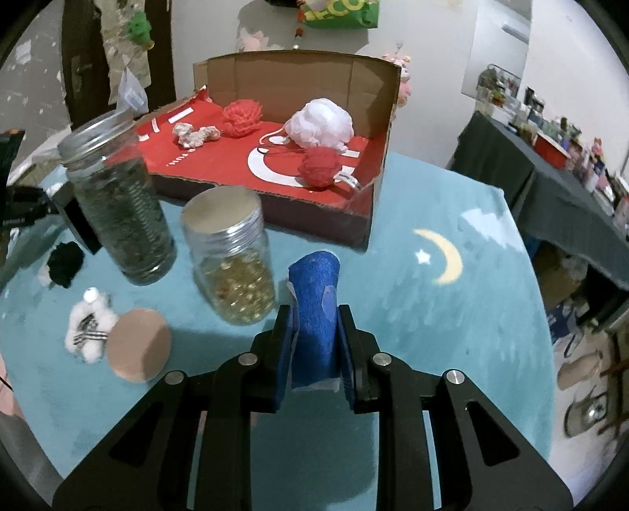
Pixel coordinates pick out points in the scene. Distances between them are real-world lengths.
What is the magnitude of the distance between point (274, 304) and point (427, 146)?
1.239 m

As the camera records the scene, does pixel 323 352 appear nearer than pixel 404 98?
Yes

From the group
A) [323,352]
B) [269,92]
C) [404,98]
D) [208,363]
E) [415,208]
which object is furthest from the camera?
[404,98]

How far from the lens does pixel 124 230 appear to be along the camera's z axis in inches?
4.89

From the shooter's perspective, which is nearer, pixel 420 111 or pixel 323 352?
pixel 323 352

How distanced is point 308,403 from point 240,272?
82 mm

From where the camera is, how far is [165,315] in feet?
0.478

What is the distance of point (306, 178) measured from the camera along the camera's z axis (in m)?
0.243

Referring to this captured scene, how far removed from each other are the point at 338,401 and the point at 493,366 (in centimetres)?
11.9

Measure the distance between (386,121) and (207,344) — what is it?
37.6 centimetres

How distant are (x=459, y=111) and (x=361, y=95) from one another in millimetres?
945

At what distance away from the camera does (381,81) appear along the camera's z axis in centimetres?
28.7

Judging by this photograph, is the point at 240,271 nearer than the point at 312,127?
Yes

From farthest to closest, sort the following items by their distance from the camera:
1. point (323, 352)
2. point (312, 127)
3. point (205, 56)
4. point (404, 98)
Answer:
point (205, 56) > point (404, 98) > point (312, 127) > point (323, 352)

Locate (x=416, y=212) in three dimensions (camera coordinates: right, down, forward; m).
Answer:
(0.112, -0.042, 0.243)

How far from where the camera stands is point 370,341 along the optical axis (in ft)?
0.290

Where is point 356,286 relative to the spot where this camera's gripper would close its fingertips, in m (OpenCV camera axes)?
(0.031, -0.011, 0.046)

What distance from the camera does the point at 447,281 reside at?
0.181 meters

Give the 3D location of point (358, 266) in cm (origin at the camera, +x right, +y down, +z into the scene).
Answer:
(3.6, 1.2, 18.7)

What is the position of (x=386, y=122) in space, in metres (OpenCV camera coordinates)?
(0.117, -0.204, 0.333)

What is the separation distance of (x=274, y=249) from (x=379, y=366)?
0.139 metres

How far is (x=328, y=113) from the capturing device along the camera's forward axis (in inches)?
10.87

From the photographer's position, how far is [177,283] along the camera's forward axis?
0.540ft

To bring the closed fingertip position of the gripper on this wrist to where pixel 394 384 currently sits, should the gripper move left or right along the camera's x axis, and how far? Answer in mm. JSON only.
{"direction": "right", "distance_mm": 23}

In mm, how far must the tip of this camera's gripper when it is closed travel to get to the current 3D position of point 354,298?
48

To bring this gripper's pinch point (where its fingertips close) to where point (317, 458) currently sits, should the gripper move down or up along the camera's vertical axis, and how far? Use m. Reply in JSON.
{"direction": "down", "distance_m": 0.074}

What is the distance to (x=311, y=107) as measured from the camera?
10.96 inches
